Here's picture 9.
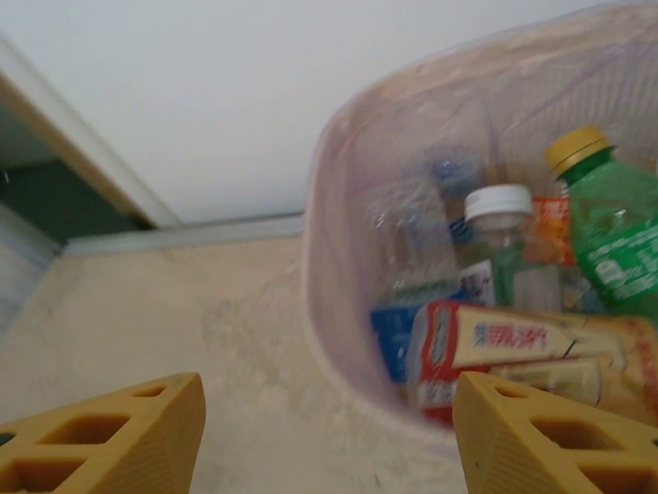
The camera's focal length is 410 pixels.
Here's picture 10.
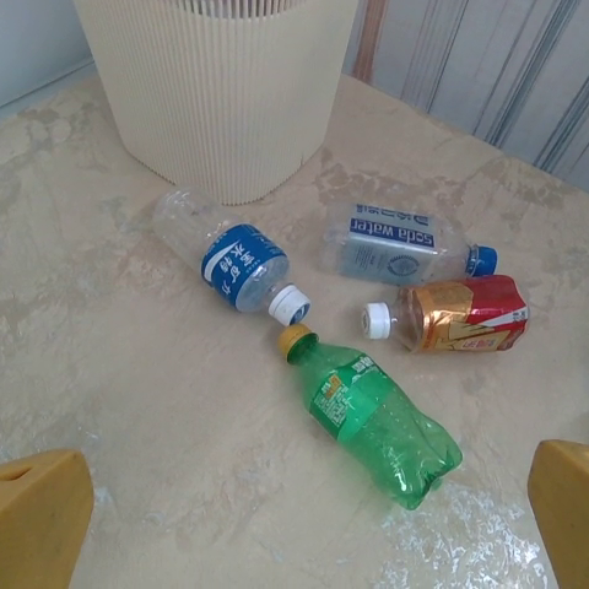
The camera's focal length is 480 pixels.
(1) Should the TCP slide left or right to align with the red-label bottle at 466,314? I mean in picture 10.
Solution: right
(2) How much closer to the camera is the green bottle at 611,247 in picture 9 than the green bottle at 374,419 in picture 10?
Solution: 12.7 centimeters
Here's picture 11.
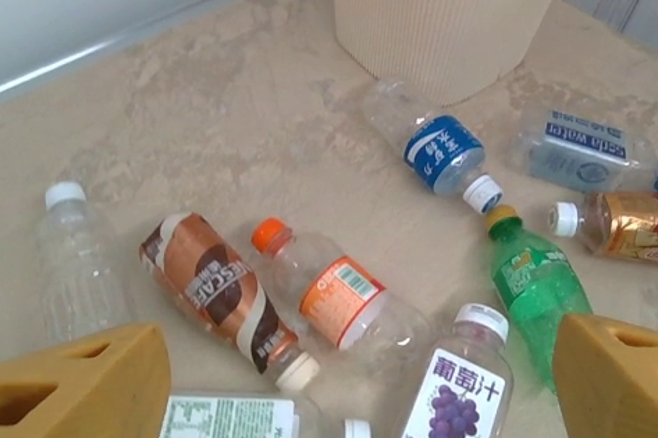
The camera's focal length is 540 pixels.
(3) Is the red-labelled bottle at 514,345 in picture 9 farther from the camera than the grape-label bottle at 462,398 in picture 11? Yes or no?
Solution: no
